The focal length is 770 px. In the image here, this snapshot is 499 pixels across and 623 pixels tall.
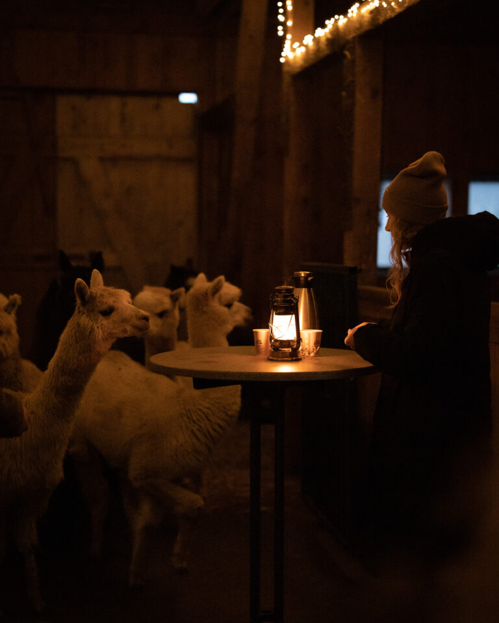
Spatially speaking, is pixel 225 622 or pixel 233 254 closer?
pixel 225 622

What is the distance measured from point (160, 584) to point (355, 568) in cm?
108

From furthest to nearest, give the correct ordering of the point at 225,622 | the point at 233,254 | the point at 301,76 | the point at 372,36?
the point at 233,254, the point at 301,76, the point at 372,36, the point at 225,622

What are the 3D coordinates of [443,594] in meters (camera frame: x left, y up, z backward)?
(-0.66, -0.96, -2.62)

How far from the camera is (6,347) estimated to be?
4.07m

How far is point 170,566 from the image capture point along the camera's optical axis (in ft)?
14.5

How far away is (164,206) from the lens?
9.91m

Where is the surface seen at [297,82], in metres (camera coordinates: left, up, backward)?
(-0.36, 1.71, -5.75)

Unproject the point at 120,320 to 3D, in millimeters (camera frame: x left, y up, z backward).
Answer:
(599, -41, -3582)

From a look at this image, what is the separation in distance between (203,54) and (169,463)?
22.3 ft

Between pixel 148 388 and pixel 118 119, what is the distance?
6.01 metres

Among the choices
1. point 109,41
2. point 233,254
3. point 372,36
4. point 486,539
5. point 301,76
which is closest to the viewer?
point 486,539

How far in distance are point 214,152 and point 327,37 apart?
188 inches

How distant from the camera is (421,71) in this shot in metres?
8.34

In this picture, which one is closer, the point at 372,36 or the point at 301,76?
the point at 372,36

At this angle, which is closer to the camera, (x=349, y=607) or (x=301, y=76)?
(x=349, y=607)

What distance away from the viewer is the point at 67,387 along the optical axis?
363 centimetres

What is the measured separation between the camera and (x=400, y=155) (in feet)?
27.4

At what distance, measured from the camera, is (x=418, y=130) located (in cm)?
834

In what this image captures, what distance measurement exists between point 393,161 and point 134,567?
5.61 metres

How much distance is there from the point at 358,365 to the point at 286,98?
330 cm

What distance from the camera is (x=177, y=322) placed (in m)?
4.86

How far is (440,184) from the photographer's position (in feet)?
9.26
